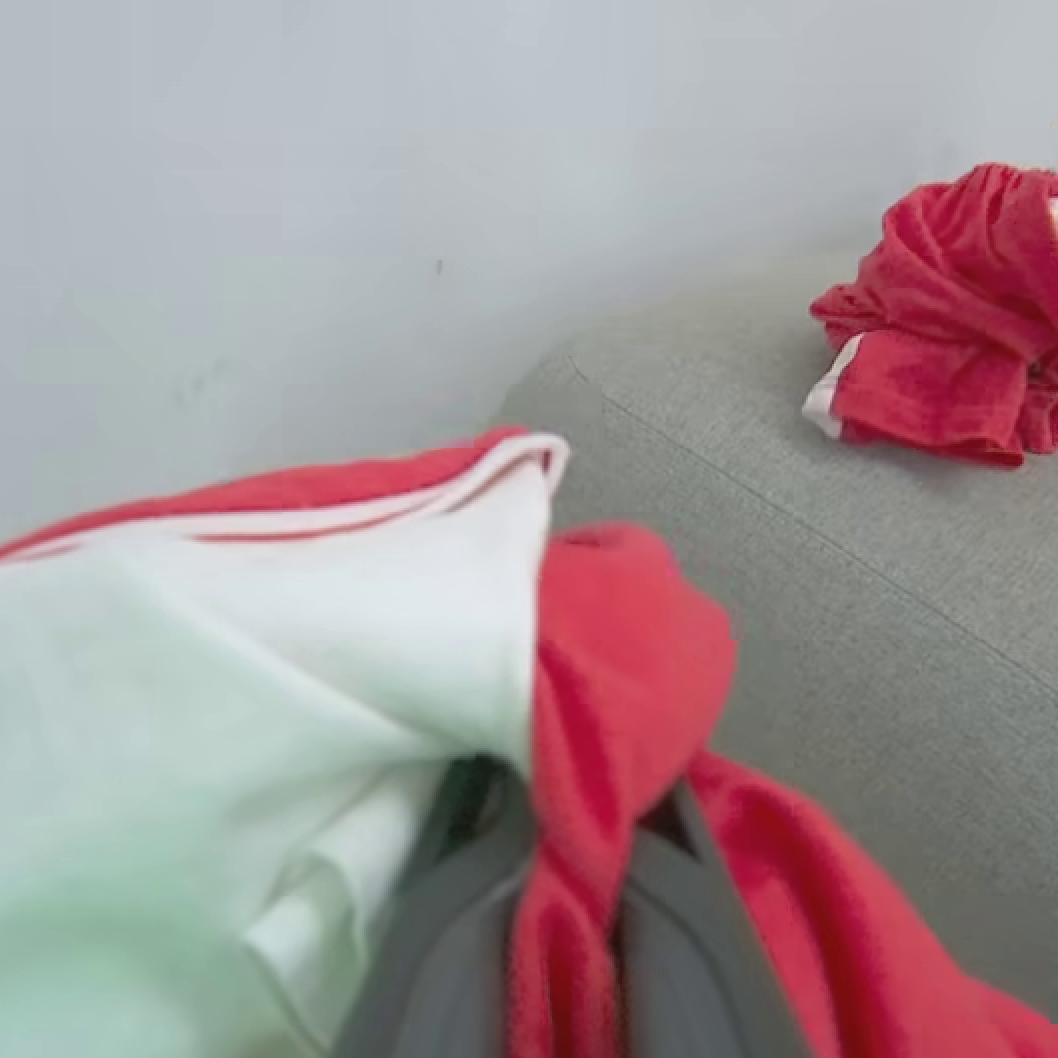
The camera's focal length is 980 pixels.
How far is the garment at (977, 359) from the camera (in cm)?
46.1
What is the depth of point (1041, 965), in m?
0.398
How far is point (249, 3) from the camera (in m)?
0.518
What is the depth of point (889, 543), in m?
0.431
